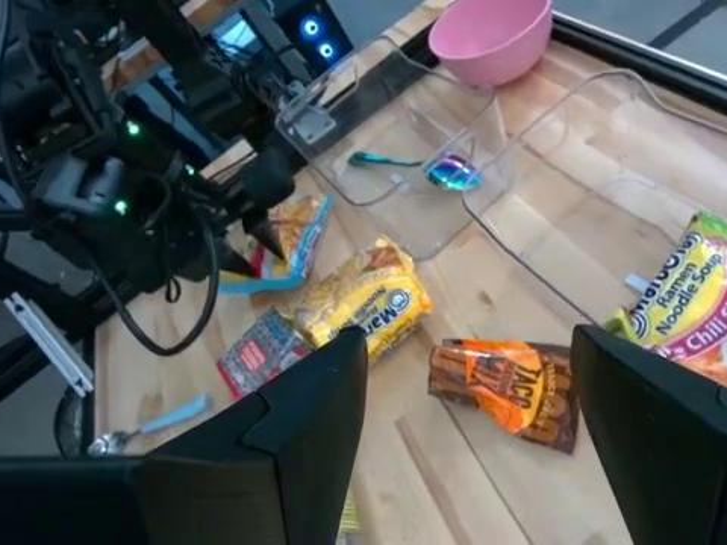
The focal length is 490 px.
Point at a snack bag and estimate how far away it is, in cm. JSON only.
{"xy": [370, 295], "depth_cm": 44.6}
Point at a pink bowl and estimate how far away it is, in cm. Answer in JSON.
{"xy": [491, 32], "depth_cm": 62.2}
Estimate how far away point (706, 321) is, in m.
0.308
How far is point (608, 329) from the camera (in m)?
0.330
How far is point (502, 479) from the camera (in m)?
0.354
